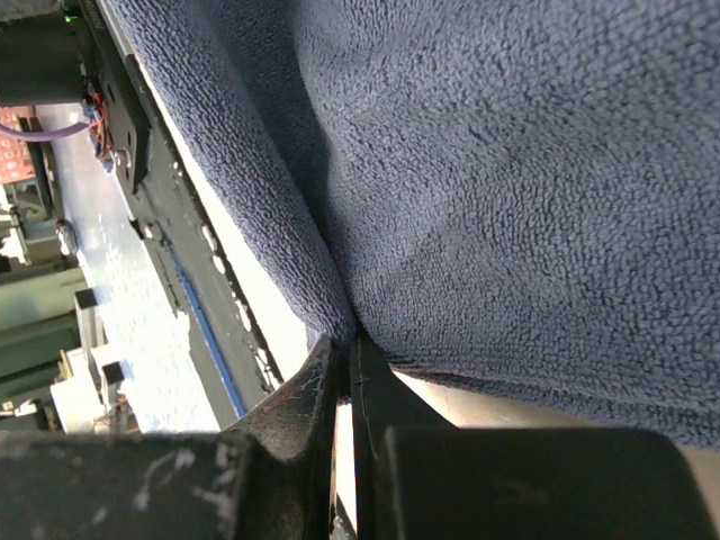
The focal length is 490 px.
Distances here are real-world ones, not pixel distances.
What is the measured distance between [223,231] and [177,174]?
59 millimetres

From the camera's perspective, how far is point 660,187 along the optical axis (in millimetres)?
73

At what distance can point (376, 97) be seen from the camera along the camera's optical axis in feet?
0.359

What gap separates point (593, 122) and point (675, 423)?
5.3cm

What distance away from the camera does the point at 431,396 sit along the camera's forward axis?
138mm

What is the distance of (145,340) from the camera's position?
1.548 feet

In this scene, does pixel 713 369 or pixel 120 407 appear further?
pixel 120 407

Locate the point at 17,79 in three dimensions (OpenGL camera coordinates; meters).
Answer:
(-0.211, 0.118, -0.299)

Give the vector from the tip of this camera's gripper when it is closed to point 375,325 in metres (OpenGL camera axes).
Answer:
(0.007, 0.007, 0.018)

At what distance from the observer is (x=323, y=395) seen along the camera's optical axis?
0.094m

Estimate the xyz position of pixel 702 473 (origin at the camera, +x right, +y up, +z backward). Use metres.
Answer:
(0.060, -0.036, -0.084)

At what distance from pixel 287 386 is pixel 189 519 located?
69mm

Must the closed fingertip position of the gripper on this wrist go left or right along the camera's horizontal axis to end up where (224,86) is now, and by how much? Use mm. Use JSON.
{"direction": "left", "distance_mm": 33}

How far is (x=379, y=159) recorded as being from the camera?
11.6 centimetres

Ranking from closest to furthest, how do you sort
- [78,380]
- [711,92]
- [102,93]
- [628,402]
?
[711,92], [628,402], [102,93], [78,380]

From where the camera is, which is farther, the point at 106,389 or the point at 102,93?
the point at 106,389

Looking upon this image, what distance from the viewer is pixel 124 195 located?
37.3 cm

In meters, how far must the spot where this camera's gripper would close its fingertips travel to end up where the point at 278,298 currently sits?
0.069

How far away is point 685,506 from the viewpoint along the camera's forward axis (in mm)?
31

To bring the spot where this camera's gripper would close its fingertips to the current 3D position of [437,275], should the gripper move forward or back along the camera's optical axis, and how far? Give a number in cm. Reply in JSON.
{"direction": "back", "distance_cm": 3.7}

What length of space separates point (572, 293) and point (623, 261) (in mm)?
11

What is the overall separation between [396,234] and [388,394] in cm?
4.2

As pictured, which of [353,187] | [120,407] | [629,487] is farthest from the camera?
[120,407]

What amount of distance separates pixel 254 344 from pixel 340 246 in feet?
0.421

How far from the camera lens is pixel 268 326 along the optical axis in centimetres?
23.0

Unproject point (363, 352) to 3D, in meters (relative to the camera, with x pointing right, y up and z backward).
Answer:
(0.001, -0.021, -0.121)

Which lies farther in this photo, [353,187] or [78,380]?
[78,380]
